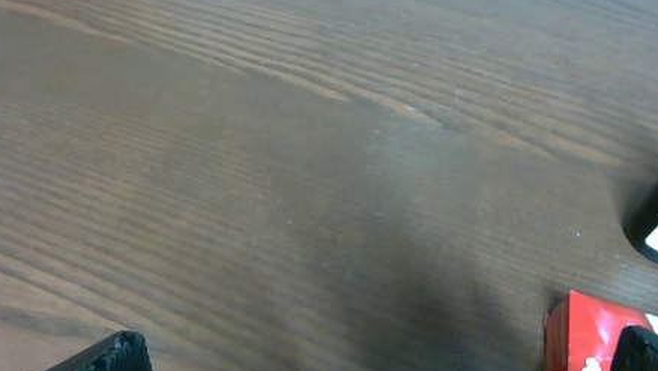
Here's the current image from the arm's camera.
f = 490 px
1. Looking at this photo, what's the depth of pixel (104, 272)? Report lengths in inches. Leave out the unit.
9.4
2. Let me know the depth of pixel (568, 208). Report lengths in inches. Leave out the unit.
10.7
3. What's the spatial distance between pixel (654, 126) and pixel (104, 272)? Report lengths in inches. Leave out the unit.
13.7
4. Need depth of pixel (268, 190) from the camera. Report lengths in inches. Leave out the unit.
10.7
